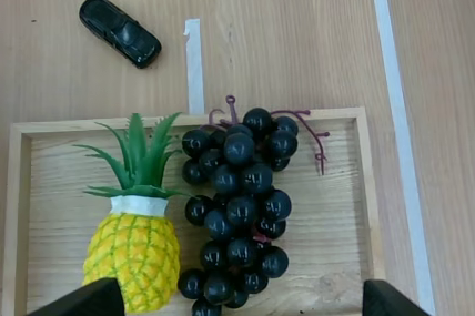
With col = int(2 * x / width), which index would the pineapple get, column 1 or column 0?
column 0
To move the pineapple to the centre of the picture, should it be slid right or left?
right
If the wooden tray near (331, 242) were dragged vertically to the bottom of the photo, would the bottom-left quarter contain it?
no
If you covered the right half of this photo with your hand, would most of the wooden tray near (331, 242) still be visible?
no
